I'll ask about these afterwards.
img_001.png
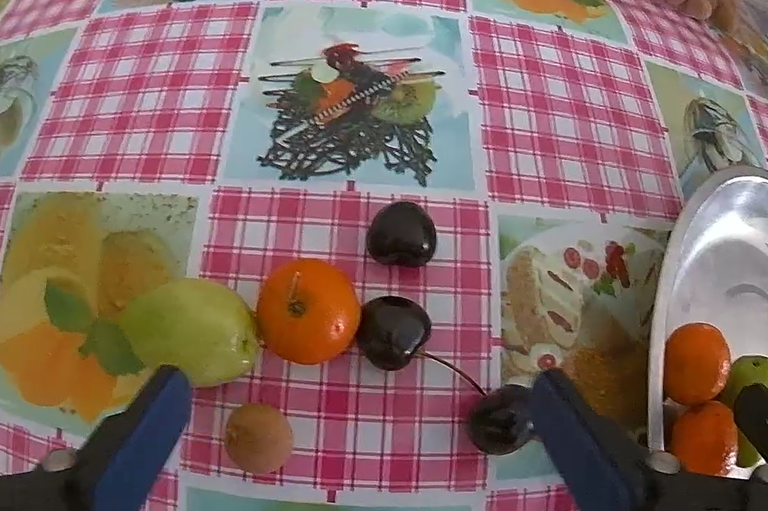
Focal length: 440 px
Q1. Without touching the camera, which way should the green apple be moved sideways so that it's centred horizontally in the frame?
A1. right

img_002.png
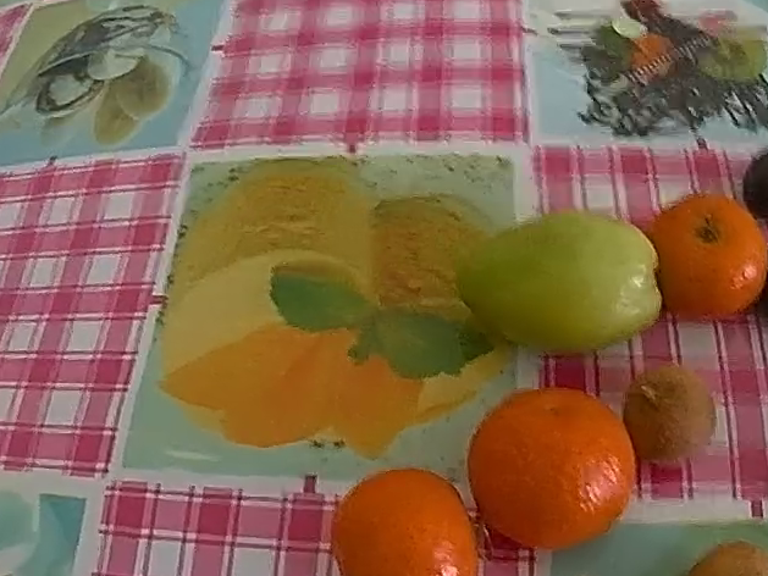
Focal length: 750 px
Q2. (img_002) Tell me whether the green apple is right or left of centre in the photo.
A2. right

